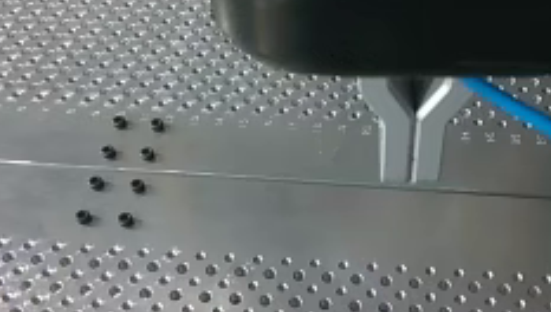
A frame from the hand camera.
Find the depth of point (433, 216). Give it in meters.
0.517
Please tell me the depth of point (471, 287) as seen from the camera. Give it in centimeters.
48.2
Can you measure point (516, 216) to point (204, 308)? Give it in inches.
9.1
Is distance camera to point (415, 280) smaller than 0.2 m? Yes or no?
No.
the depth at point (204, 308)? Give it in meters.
0.486
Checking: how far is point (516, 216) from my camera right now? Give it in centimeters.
51.2
